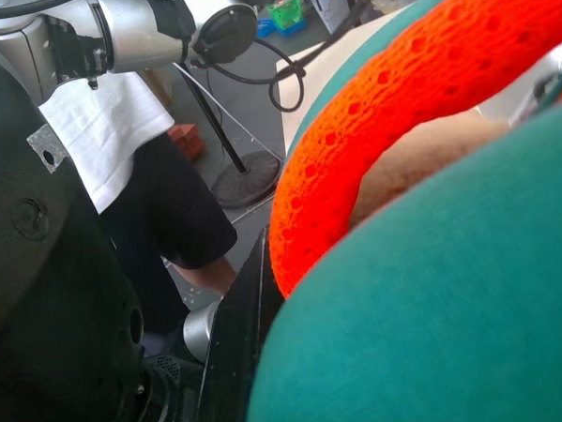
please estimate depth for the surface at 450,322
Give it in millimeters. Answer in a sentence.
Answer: The distance between the lens and the surface at 450,322 is 51 mm.
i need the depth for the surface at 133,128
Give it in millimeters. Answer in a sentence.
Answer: The camera is separated from the surface at 133,128 by 533 mm.
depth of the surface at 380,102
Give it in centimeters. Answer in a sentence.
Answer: The camera sees the surface at 380,102 at a depth of 6.0 cm.
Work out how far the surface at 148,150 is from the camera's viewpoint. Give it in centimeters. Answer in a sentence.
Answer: The depth of the surface at 148,150 is 58.8 cm.
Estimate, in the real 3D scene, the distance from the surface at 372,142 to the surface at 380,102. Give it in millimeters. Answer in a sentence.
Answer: The surface at 380,102 lies at a distance from the surface at 372,142 of about 6 mm.
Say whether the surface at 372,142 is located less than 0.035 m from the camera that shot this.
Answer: nope
